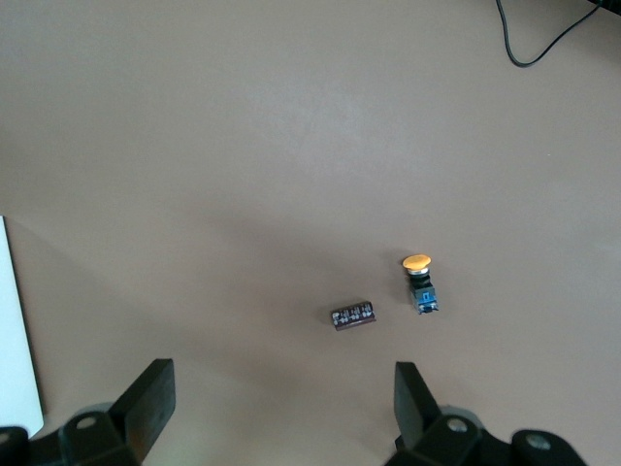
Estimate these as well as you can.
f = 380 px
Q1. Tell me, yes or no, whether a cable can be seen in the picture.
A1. Yes, at the top right.

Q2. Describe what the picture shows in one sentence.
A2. Two black gripper fingers reach in over a plain greyish-beige surface holding a small dark rectangular part with pale markings and a small part with a yellow-orange round top and a blue base, with a dark cable at the top right and a pale panel at the left edge.

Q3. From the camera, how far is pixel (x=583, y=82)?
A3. ~51.4 centimetres

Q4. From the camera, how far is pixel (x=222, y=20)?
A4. ~51.7 centimetres

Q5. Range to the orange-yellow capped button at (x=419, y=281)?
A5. ~53.6 centimetres

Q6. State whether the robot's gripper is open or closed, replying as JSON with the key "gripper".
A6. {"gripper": "open"}

